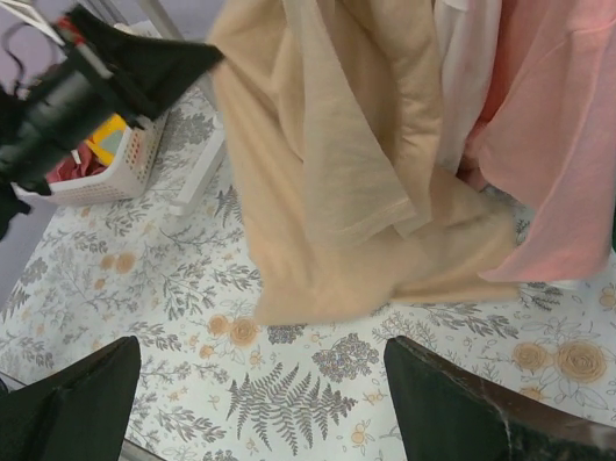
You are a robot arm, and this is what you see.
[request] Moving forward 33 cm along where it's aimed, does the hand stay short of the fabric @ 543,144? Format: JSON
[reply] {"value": false}
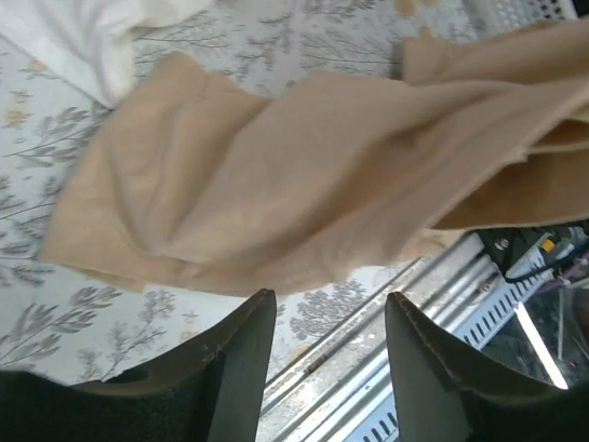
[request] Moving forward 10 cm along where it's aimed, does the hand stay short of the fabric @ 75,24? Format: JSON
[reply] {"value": true}
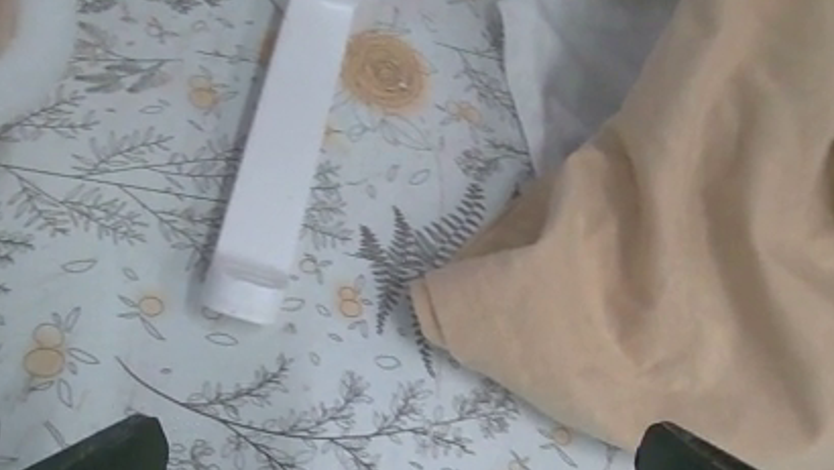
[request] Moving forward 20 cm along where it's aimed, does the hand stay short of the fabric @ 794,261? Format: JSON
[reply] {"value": false}
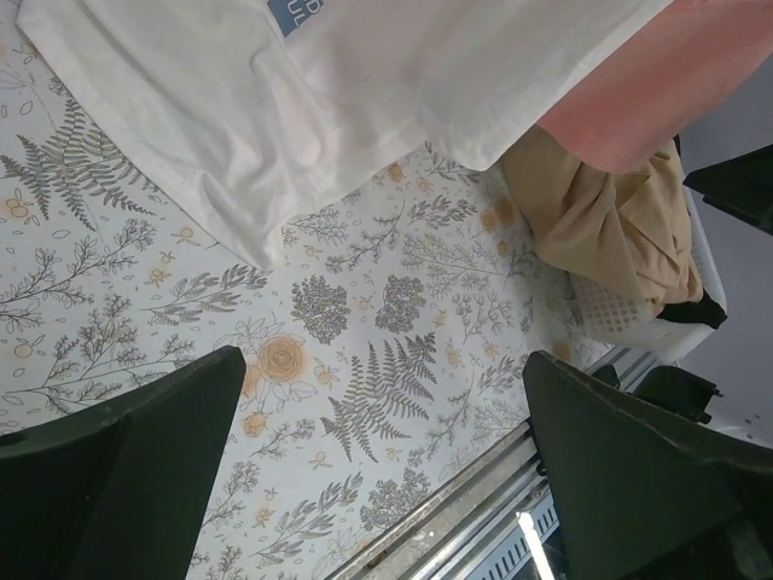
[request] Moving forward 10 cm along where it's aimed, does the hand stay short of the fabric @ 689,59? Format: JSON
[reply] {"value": true}
